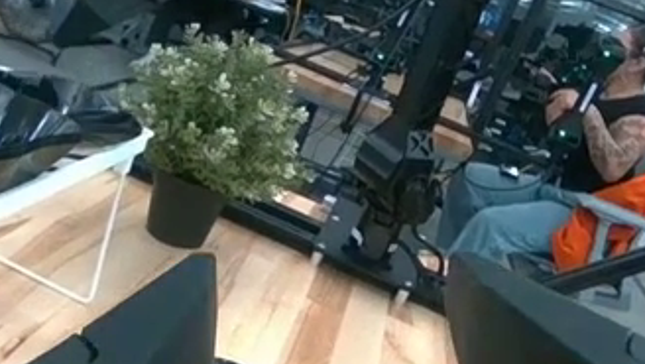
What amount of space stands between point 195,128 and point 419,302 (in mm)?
342

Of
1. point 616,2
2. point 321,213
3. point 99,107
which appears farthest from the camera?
point 616,2

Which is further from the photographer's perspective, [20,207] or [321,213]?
[321,213]

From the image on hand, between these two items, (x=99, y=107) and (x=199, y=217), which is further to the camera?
(x=199, y=217)

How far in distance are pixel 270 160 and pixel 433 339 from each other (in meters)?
0.264

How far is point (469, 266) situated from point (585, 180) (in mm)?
2329

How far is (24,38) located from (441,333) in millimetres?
3796

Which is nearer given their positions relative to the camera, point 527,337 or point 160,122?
point 527,337

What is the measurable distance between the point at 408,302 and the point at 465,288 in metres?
0.655

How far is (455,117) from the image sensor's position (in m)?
2.179

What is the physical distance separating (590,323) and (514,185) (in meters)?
2.273

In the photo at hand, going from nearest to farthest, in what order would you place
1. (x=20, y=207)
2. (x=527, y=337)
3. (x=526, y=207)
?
1. (x=527, y=337)
2. (x=20, y=207)
3. (x=526, y=207)

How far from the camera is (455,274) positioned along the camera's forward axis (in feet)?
0.345

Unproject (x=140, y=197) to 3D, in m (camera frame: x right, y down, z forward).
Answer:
(-0.212, 0.018, 0.730)

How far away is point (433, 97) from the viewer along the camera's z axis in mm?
694

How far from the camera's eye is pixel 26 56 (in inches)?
146.56

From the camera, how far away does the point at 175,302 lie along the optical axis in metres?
0.083

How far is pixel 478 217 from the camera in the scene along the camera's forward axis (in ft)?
7.125

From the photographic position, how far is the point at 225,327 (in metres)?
0.556

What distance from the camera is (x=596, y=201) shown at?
83.66 inches

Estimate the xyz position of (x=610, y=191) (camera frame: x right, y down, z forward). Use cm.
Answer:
(95.8, 3.2, 219.9)

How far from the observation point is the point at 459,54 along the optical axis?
0.676 m

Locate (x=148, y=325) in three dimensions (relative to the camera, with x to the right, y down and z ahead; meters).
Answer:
(-0.021, 0.017, 0.076)
